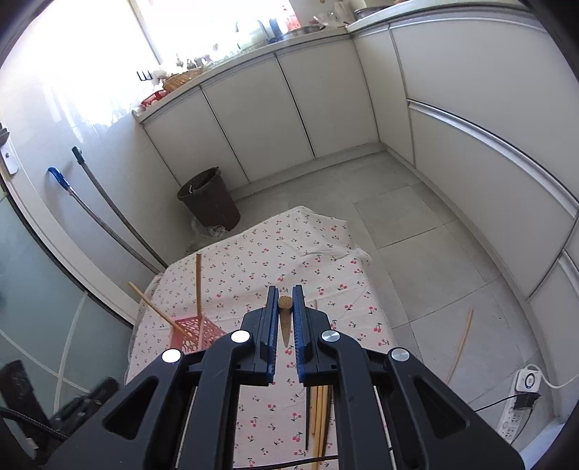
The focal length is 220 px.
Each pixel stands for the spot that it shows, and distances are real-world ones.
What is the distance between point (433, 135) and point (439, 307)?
578 millimetres

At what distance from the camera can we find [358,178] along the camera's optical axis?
43.31 inches

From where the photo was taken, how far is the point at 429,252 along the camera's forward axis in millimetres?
649

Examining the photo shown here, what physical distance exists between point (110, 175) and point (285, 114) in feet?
2.93

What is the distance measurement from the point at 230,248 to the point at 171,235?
24.35 inches

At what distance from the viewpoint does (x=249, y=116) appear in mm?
1021

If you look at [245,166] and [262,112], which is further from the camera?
[245,166]

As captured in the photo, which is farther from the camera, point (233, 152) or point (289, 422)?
point (233, 152)

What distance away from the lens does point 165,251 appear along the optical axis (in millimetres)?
954

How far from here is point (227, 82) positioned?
2.900 feet

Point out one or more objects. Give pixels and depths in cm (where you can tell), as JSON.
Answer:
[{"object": "power strip", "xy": [511, 422]}, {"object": "wooden chopstick", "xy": [285, 320], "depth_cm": 11.8}, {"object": "brown bin", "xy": [210, 201], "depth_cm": 102.7}]

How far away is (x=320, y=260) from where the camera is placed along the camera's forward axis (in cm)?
46.5

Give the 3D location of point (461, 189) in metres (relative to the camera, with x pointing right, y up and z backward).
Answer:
(0.586, 0.164, -0.559)

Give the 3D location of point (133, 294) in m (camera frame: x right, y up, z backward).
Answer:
(-0.571, -0.209, -0.676)

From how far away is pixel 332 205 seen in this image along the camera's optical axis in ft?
3.34

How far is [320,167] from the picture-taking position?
4.141 ft

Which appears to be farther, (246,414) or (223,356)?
(246,414)

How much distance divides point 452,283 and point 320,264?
45.9 centimetres
